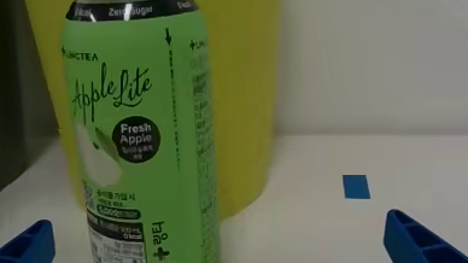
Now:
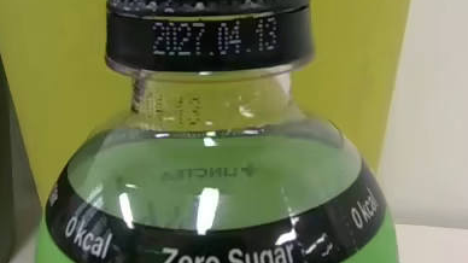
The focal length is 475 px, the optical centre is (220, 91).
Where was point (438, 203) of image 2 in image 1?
[341, 118]
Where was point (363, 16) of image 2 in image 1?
out of view
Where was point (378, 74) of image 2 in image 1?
out of view
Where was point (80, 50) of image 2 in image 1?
out of view
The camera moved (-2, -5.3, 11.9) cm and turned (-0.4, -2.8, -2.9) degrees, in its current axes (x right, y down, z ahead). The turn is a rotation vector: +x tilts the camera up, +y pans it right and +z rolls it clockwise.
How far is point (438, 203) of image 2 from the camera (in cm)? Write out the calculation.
Same point in image 1: (341, 118)
Lens distortion: small
With the camera's turn undone = (341, 118) rotated by (0.4, 2.8, 2.9) degrees = (365, 122)
Disparity in y = 122 - 203 = -81 px
Pixels from centre = 122 - 91 = 31 px
Depth = (focal length × move down - pixels from centre × move ahead) / disparity = (475 × (-5.3) - 31 × 11.9) / (-81) = (-2517.5 - 368.9) / (-81) = -2886.4 / (-81) = 35.6 cm
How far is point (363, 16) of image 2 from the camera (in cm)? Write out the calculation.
Same point in image 1: out of view, so can't triangulate
Depth ≈ 15.6 cm
